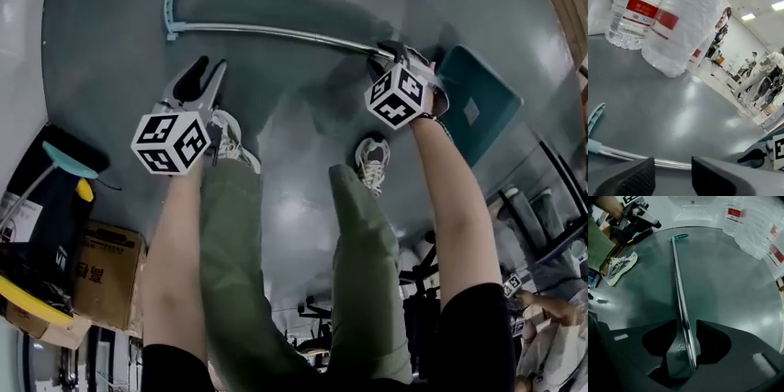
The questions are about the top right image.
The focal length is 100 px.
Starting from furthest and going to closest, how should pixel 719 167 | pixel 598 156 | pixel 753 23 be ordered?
pixel 753 23, pixel 598 156, pixel 719 167

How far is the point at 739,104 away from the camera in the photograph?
92.76 inches

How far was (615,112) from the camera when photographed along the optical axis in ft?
0.74

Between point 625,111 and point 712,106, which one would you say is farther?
point 712,106

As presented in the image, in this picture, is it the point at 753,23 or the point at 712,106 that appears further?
the point at 753,23

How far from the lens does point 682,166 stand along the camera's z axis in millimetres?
215

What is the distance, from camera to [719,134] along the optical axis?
421 millimetres

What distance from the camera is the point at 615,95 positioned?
0.26 metres

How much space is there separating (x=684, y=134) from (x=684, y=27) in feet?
1.33

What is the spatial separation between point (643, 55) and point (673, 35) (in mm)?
188

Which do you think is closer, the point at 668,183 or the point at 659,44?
the point at 668,183

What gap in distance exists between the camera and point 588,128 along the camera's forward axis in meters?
0.15

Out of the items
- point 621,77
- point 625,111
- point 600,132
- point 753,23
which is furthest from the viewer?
point 753,23

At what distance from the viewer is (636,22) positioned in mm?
406

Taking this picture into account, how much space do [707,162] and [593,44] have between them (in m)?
0.62

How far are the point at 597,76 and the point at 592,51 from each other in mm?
179

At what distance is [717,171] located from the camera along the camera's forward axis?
0.240ft

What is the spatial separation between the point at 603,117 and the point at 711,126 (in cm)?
38.6

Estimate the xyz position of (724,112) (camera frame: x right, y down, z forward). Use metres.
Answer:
(0.230, 0.082, 0.610)

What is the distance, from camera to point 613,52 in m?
0.41

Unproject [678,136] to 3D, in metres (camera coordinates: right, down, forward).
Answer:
(-0.020, 0.112, 0.291)

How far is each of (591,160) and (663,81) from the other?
1.276ft

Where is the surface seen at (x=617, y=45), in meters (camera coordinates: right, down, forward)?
(-0.350, -0.285, 0.459)
